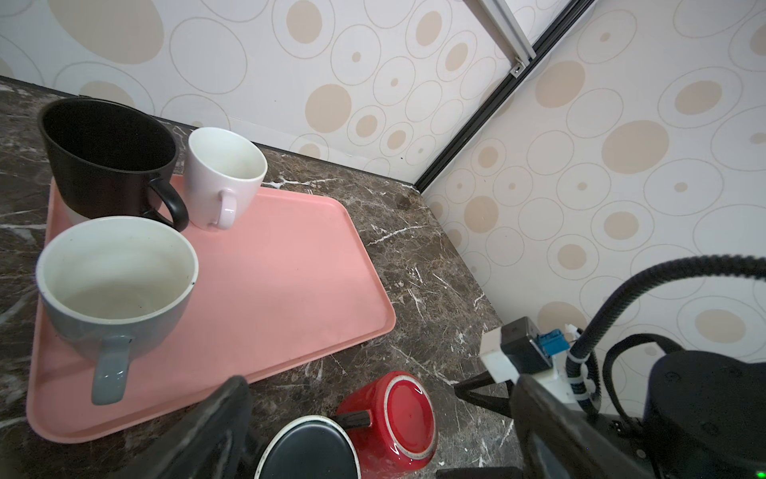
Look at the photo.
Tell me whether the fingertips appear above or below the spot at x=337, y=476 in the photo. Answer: above
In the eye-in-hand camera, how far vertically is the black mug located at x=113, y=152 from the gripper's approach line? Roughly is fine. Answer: up by 4 cm
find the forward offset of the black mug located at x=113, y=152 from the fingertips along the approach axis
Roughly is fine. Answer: 21 cm
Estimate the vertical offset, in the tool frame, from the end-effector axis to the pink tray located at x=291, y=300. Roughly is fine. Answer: down by 14 cm
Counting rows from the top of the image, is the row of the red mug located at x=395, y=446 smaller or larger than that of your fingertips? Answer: larger
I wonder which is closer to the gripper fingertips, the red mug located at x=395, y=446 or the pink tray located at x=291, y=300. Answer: the red mug
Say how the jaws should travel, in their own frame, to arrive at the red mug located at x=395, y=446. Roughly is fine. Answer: right by 1 cm; down by 18 cm; forward by 7 cm
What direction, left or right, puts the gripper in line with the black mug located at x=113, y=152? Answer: left
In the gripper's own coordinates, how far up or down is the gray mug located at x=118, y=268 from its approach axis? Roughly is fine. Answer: down by 3 cm
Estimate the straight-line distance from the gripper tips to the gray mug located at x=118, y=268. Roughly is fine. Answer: 25 cm
